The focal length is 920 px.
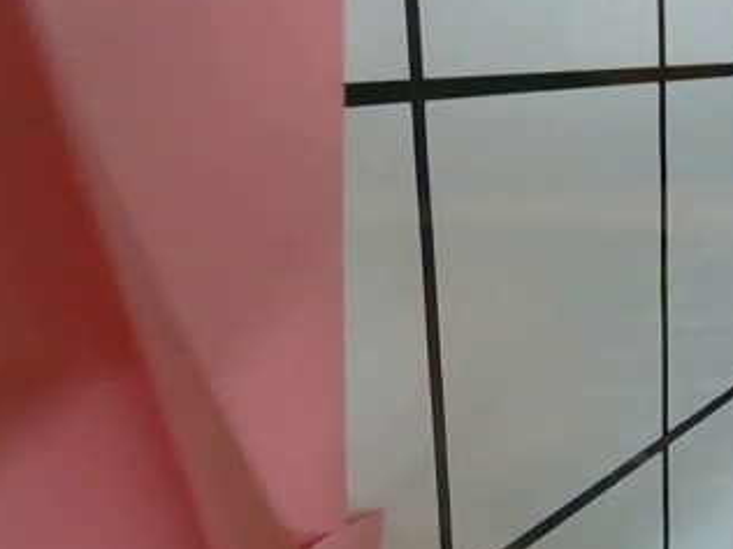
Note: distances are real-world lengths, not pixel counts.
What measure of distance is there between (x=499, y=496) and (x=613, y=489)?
5.4cm

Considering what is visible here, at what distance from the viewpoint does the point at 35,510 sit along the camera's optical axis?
0.115 meters

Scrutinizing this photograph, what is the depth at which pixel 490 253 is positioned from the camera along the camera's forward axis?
0.187m

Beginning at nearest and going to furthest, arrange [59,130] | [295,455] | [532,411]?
1. [59,130]
2. [295,455]
3. [532,411]

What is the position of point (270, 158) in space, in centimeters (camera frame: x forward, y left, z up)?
(14.0, 1.5, 1.8)

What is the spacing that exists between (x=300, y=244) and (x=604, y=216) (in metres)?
0.101

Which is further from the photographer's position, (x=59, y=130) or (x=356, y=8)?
(x=356, y=8)

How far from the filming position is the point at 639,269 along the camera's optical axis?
23.6 centimetres

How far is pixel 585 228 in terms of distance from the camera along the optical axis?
21.4 cm

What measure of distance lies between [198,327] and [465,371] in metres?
0.070

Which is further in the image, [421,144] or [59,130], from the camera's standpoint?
[421,144]

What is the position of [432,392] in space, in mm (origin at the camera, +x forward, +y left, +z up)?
(175, -13, -23)

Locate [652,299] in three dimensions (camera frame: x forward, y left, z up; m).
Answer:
(0.243, -0.076, -0.007)

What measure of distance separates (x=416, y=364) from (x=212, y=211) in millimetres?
56

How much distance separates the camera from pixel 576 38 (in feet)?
0.674

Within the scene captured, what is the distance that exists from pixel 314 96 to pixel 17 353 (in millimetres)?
62

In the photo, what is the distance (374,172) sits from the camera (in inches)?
6.27

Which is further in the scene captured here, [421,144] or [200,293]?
[421,144]

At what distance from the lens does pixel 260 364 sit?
0.456ft

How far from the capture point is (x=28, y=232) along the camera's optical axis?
113 mm

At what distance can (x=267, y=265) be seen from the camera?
140 millimetres

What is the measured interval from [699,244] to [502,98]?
0.107 meters

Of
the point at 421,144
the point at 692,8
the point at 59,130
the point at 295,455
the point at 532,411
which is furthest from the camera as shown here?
the point at 692,8
